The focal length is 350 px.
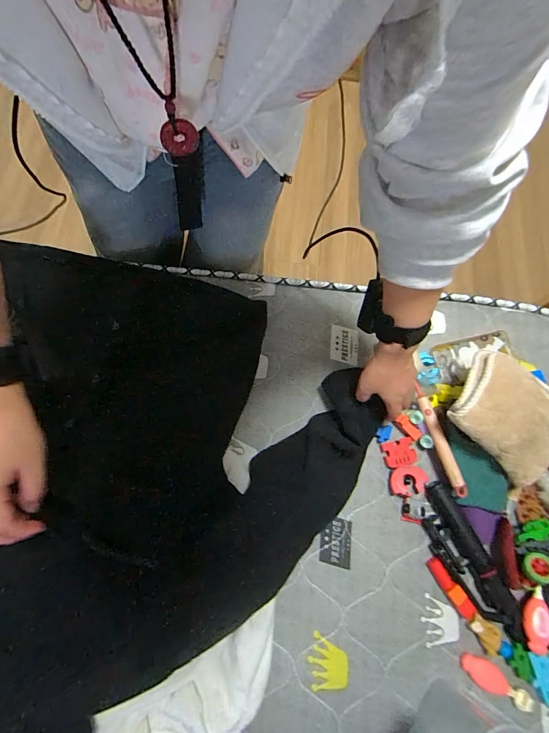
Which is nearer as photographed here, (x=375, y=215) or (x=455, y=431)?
(x=375, y=215)

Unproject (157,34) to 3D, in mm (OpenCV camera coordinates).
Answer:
(-57, -163, 170)

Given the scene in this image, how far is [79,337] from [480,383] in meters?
0.615

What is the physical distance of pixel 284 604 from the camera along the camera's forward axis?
493 mm

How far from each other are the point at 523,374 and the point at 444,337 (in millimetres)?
146

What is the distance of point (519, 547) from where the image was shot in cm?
48.0

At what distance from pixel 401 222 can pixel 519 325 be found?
1.587 ft

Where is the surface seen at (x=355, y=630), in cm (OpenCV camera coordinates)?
(11.5, 37.2, 48.7)

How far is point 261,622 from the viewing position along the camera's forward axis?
1.475ft

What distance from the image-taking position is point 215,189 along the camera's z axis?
48.7 cm

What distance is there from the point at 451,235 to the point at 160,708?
60.6 cm

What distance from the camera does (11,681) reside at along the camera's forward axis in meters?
0.369

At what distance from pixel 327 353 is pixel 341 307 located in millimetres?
95

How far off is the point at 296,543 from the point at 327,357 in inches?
11.75

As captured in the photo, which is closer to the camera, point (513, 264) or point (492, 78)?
point (492, 78)

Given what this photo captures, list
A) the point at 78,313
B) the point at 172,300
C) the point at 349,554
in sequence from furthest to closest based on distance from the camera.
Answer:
1. the point at 172,300
2. the point at 78,313
3. the point at 349,554

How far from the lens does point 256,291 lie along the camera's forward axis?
64.7cm

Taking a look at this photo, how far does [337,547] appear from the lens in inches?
20.47

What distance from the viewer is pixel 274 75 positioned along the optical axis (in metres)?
0.188

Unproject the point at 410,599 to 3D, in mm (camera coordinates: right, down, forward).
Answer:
(197, 338, 503)

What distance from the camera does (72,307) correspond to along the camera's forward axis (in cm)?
57.0

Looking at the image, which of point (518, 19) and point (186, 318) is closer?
point (518, 19)

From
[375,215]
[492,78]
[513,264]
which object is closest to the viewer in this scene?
[492,78]
